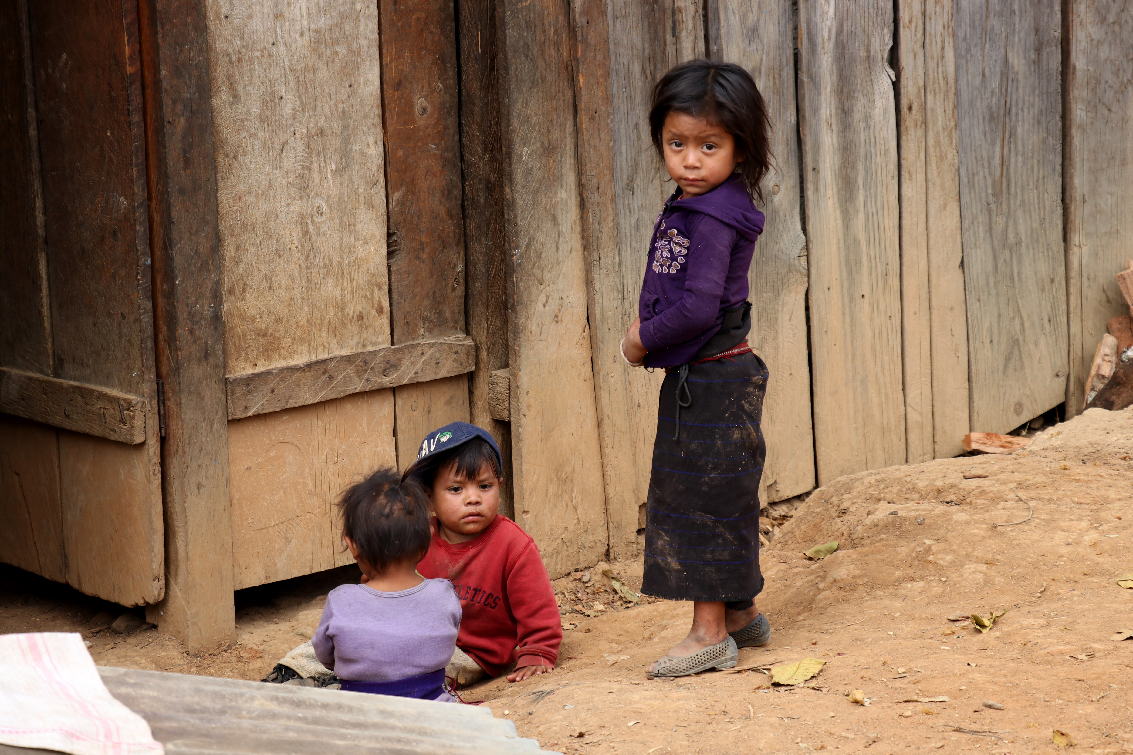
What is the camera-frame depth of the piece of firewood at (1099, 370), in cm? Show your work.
Edges: (1109, 333), (1085, 407)
Real size across the view ≈ 38.2 cm
Size in the image = √((1109 - 1085)² + (407 - 333)²) = 78 px
Focal length ≈ 2150 px
Depth = focal length × real size / size in the image = 2150 × 38.2 / 78 = 1052.9 cm
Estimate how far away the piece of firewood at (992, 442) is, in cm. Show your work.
Edges: (962, 440), (1029, 442)
Real size across the view ≈ 31.2 cm
Size in the image = √((1029 - 962)² + (442 - 440)²) = 67 px
Depth = focal length × real size / size in the image = 2150 × 31.2 / 67 = 1001.2 cm
